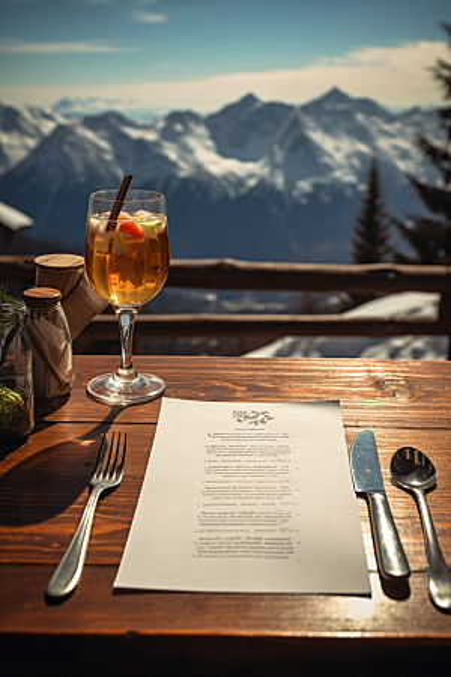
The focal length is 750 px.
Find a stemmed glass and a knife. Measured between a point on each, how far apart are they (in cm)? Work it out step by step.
Stemmed glass: pixel (127, 277), depth ≈ 87.1 cm
Knife: pixel (378, 506), depth ≈ 67.7 cm
Gap in the image plane ≈ 33.5 cm
Depth gap = 87.1 − 67.7 = 19.4 cm
Distance = √(gap in the image plane² + depth gap²) = √(33.5² + 19.4²) = 38.7 cm
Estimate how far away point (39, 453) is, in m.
0.770
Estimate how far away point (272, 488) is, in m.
0.706
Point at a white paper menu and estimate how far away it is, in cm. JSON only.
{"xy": [247, 503], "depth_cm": 68.1}
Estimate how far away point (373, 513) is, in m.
0.668
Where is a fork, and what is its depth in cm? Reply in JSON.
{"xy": [83, 530], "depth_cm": 64.0}
